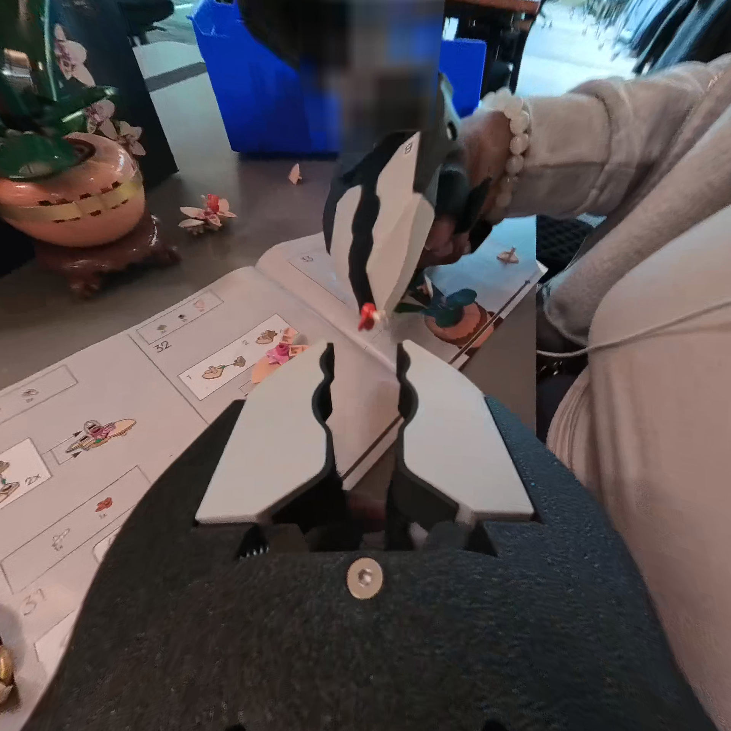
Input: How far from the camera would you say the spot at <723, 372> is? (Unit: metres)
Output: 0.116 meters
Input: Compare the spot at <152, 4> with the spot at <209, 409>: which one is closer to the camera?
Output: the spot at <209, 409>
Input: Guess how far the spot at <692, 128> is from the lens. (Unit: metres)
Output: 0.209 meters
Input: how far apart the spot at <692, 128> and the spot at <723, 372>
(Unit: metres)
Output: 0.208 meters
